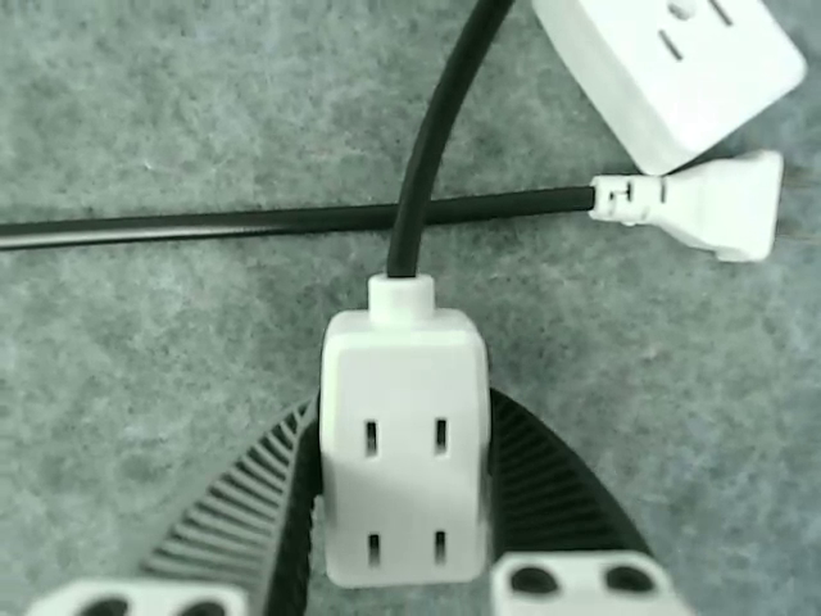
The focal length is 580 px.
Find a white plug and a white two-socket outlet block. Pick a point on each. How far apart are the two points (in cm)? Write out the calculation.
White plug: at (716, 205), depth ~ 12.4 cm
White two-socket outlet block: at (674, 71), depth ~ 10.9 cm
Gap in the image plane ~ 2.8 cm
Depth gap = 12.4 - 10.9 = 1.5 cm
Straight-line distance = sqrt(gap in the image plane**2 + depth gap**2) = sqrt(2.8**2 + 1.5**2) = 3.2 cm
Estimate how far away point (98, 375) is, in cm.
12.4
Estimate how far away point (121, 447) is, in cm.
12.6
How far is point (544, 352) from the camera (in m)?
0.135
